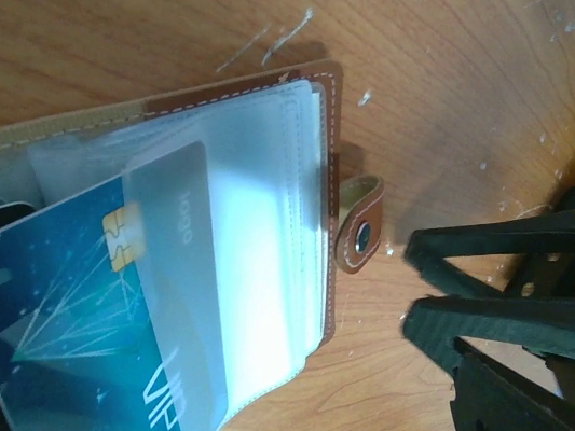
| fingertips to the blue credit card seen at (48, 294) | 5.3 cm |
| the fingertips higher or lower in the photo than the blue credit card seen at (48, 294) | lower |
